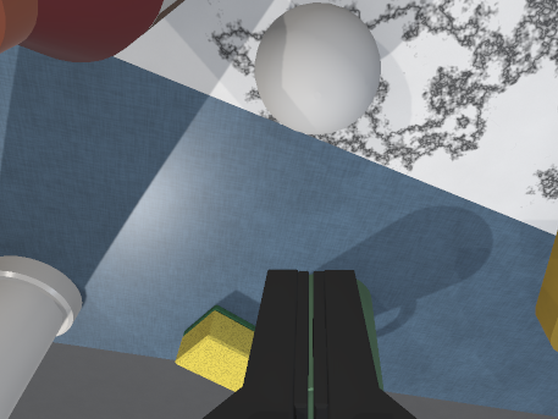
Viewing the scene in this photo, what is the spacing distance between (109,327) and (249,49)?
313 millimetres

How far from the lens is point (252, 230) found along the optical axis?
1.111 feet

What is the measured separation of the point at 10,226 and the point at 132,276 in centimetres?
10.3

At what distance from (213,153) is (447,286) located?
9.00 inches

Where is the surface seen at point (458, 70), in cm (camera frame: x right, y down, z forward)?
(10.9, -8.4, 24.9)

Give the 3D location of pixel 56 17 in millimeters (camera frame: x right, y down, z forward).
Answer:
(-58, -50, 113)

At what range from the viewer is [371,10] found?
0.233m

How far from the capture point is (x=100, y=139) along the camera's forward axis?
299 mm

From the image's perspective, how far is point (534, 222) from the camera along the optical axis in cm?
31.3

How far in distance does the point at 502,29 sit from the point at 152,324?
37.9 centimetres

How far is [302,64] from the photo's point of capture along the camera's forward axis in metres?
0.192

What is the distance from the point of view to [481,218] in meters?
0.315

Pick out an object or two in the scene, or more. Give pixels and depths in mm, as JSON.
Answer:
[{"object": "ball", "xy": [318, 69], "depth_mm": 192}, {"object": "sponge", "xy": [217, 347], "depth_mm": 375}]

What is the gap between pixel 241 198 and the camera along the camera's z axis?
32.0 centimetres

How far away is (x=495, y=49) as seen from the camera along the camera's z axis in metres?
0.240
